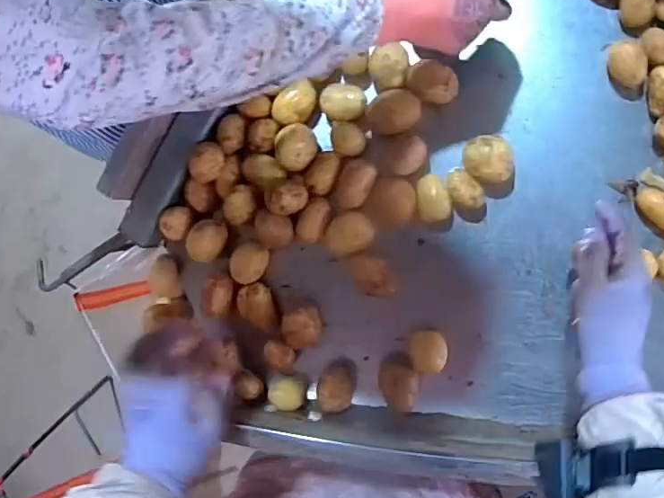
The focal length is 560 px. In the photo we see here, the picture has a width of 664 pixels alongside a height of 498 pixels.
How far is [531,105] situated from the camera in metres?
0.521

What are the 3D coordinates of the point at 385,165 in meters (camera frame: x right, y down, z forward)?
(0.052, -0.082, 0.534)

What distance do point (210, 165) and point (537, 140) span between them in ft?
1.065

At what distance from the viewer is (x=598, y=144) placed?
20.21 inches

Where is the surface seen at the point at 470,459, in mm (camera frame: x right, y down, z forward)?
(129, 200, 485)

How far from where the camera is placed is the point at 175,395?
453 mm

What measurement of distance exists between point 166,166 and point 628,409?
0.481 meters

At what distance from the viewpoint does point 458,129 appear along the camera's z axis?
541 mm

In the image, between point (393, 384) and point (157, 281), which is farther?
point (157, 281)

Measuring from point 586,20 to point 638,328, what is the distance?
0.324 meters

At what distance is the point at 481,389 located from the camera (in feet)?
1.796

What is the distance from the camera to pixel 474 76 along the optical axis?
1.745ft

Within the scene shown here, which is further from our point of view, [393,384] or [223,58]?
[393,384]

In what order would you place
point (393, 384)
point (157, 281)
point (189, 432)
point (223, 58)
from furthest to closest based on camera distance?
point (157, 281)
point (393, 384)
point (189, 432)
point (223, 58)

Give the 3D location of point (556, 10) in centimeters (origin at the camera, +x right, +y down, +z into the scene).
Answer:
(23.2, -25.0, 50.5)

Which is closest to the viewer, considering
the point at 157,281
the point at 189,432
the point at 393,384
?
the point at 189,432

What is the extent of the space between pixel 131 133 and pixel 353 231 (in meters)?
0.244

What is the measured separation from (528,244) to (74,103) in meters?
0.430

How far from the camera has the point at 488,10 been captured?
40.4cm

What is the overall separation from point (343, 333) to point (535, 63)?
346mm

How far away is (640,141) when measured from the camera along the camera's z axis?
50.7 cm

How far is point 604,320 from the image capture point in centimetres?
40.4
